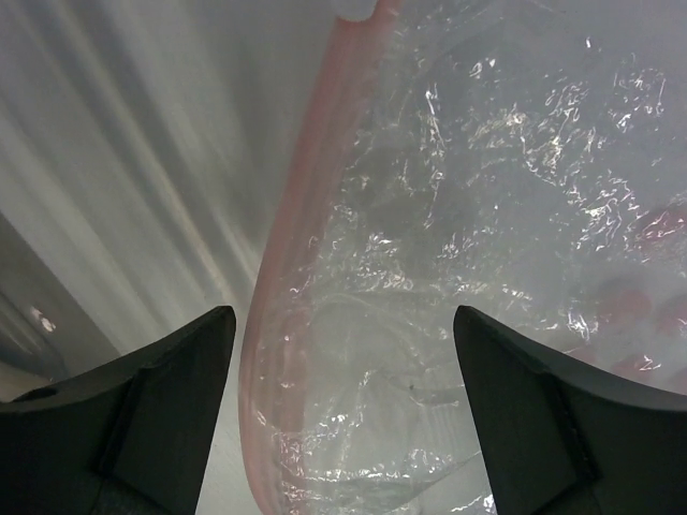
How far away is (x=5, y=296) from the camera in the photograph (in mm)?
170

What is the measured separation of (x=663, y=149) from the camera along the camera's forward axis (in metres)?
0.16

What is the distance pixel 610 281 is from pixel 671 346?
0.07m

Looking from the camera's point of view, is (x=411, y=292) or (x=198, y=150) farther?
(x=411, y=292)

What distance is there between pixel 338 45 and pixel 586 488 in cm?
13.3

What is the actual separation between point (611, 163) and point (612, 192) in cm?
1.3

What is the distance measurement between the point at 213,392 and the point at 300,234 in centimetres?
6.8

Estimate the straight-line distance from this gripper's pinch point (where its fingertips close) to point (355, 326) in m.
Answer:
0.04

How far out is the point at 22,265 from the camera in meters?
0.16

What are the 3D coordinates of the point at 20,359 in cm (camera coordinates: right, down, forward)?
(-14.7, 4.4, 18.7)

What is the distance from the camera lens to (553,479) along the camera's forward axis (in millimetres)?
81

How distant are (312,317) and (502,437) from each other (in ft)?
0.33

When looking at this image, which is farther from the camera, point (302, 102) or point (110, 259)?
point (110, 259)

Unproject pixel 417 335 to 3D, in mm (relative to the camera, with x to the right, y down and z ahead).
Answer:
(33, 35, 199)

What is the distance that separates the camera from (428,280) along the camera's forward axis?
0.607 feet

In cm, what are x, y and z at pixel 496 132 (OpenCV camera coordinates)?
(5.5, -4.8, 15.4)

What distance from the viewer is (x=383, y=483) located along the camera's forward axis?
25.4 centimetres

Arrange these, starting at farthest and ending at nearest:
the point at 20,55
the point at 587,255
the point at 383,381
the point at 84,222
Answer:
the point at 383,381, the point at 587,255, the point at 84,222, the point at 20,55

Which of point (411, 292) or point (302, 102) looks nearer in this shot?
point (302, 102)

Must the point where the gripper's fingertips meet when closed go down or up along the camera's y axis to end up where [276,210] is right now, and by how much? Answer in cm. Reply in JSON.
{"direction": "up", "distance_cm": 3.9}

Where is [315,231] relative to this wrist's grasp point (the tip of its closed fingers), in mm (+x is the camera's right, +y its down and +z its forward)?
(-11, -32, 19)

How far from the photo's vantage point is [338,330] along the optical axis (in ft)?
0.63

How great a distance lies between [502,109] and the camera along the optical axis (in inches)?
5.89

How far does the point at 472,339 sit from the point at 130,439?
0.322 ft

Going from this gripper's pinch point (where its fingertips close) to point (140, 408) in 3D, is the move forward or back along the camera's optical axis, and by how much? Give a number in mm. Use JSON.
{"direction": "back", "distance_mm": 65}

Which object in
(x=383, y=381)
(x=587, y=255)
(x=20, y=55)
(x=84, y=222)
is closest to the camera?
(x=20, y=55)

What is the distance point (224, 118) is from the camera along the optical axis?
0.469ft
